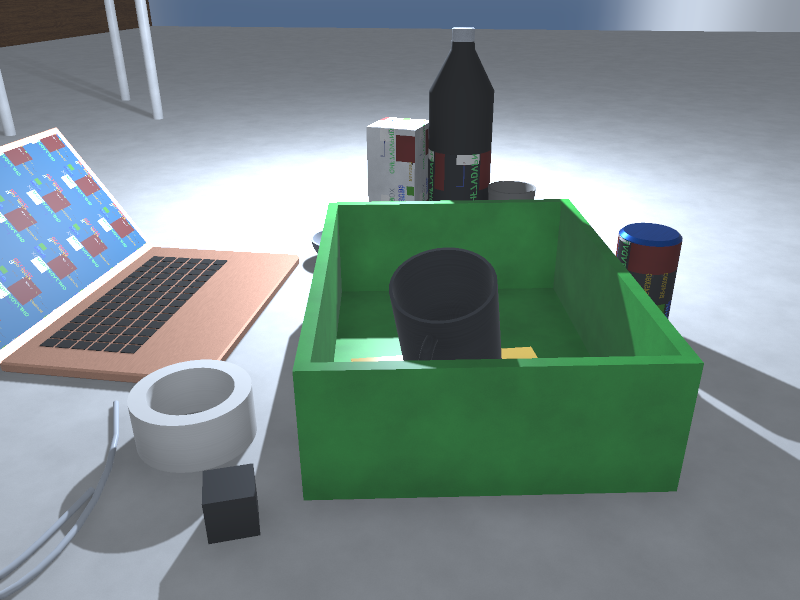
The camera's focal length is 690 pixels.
Query: Between the block at <230, 503> and the bottle at <460, 124>, what's closest to the camera?
Result: The block
Query: What depth does the camera see the laptop at <109, 278> at, in inches?
Result: Approx. 36.1 inches
Query: How far away from the viewer does the point at <470, 593> sit, in inches?
Result: Approx. 18.4 inches
Query: Depth check: is the point at <96, 378> in front of the point at <722, 577> from the camera's point of view? Answer yes or no.
Result: No
Query: Is the point at <402, 314> less than 10 inches away from where the picture was taken? Answer yes or no.
Result: No
Query: Of the point at <407, 109> and the point at <583, 405>, which sits deeper in the scene?
Result: The point at <407, 109>
Query: What's the range from the camera to the point at <583, 377>, in inches?
Result: Approx. 20.0 inches
